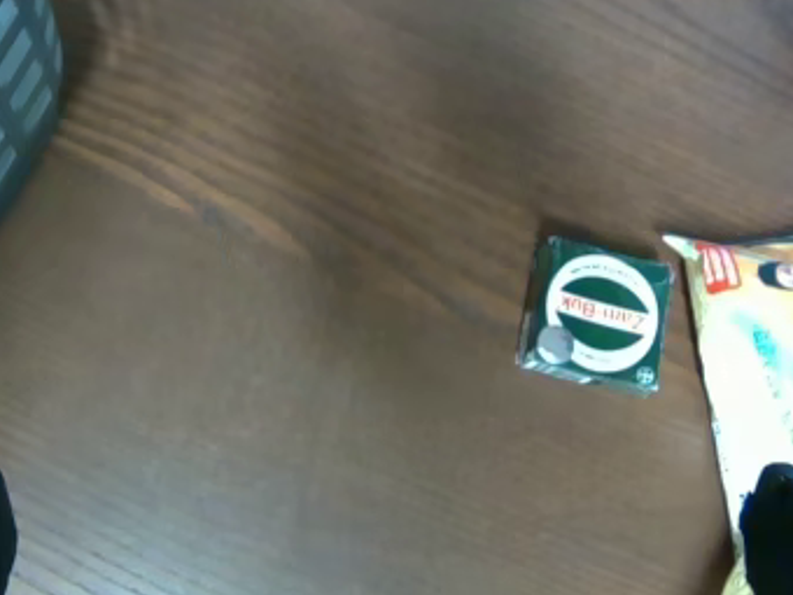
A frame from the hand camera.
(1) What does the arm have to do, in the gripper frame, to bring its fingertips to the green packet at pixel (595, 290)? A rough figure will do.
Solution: Right 11 cm, down 11 cm and forward 24 cm
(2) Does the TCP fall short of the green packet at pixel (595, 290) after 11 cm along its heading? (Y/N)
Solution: Y
